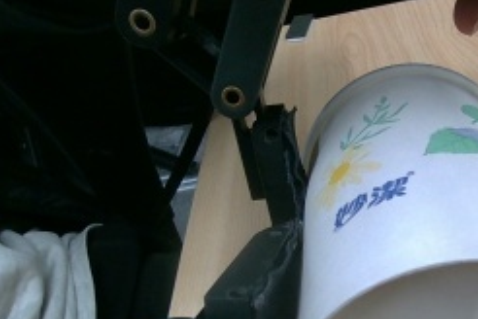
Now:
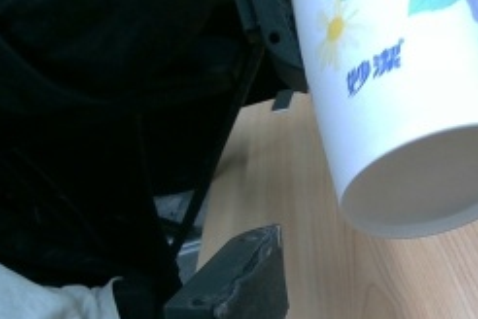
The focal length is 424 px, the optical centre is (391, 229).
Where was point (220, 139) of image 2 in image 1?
hidden
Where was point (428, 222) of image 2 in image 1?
moved
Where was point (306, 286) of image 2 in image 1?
hidden
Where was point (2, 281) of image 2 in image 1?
out of view
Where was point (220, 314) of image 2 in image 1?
on the gripper
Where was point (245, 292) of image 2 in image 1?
on the gripper
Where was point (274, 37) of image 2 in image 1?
moved
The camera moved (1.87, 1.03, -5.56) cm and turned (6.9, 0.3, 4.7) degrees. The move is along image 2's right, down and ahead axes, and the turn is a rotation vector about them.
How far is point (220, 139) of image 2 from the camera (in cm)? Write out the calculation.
Match in image 1: hidden, so can't triangulate
Estimated depth ≈ 39.3 cm
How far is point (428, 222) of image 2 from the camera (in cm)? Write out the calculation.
Match in image 1: it moved, so can't triangulate
Estimated depth ≈ 12.7 cm
